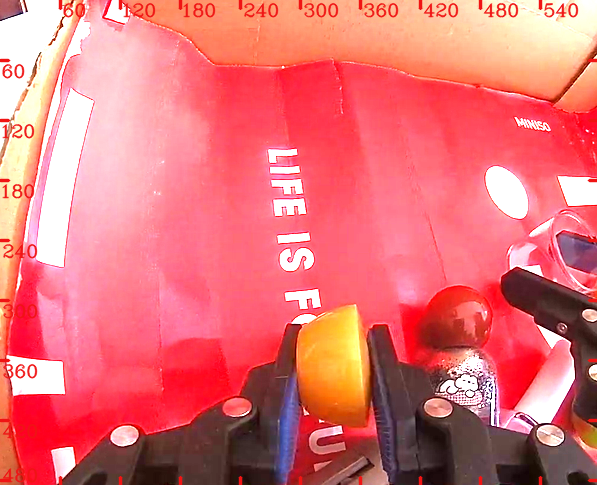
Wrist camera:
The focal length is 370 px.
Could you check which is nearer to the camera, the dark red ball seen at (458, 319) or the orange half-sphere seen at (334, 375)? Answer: Should be the orange half-sphere.
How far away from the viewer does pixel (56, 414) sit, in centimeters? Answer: Around 7.6 centimetres.
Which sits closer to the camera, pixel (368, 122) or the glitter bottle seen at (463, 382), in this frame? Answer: Should be the glitter bottle seen at (463, 382).
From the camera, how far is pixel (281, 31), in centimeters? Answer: That's 15.8 centimetres.
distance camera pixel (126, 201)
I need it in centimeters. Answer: Somewhere near 11.4 centimetres.
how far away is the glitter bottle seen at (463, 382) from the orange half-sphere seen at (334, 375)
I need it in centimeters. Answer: Somewhere around 4.5 centimetres.
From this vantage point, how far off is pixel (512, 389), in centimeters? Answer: Around 13.1 centimetres.
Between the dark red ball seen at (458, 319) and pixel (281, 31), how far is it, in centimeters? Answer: That's roughly 14.9 centimetres.
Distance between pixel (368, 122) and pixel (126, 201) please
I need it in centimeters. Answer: Around 11.3 centimetres.
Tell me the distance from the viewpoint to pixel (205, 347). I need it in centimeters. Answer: Pixel (205, 347) sits about 11.8 centimetres away.
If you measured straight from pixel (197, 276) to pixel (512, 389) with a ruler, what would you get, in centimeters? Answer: Estimated: 13.7 centimetres.
